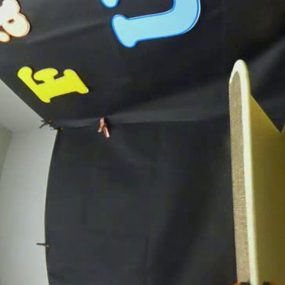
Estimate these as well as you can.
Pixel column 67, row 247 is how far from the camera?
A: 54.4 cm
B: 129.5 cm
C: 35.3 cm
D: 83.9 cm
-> B: 129.5 cm
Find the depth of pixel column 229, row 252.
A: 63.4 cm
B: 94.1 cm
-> B: 94.1 cm
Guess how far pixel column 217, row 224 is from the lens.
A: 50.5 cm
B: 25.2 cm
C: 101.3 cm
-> C: 101.3 cm
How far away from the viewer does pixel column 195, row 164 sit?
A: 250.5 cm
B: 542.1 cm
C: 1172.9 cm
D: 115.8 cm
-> D: 115.8 cm
